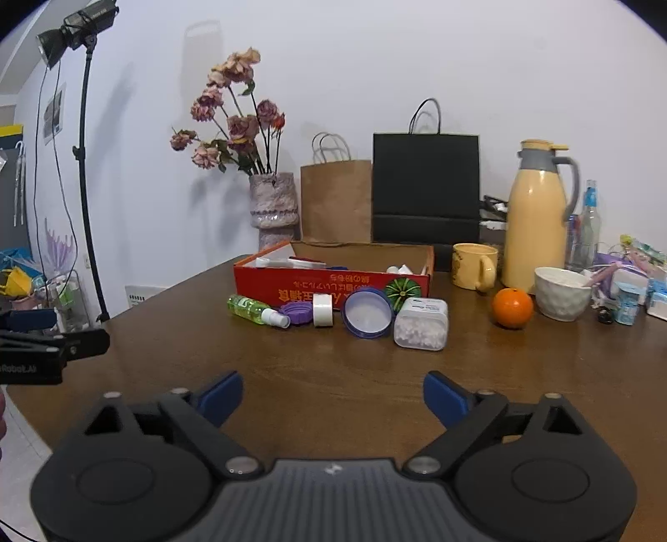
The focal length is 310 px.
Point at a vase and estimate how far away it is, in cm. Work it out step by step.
Pixel: (274, 206)
Edge pixels: (250, 202), (297, 199)
Apparent span = √((297 - 250)² + (202 - 199)²) = 47 px
Real span ≈ 12.8 cm
Distance = focal length × real span / apparent span = 310 × 12.8 / 47 = 84.4 cm
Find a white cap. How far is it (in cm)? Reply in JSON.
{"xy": [272, 317], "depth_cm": 43.7}
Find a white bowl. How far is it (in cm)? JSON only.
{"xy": [561, 296], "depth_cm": 39.7}
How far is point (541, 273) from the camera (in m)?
0.467
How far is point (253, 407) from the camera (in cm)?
28.5
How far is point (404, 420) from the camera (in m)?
0.263
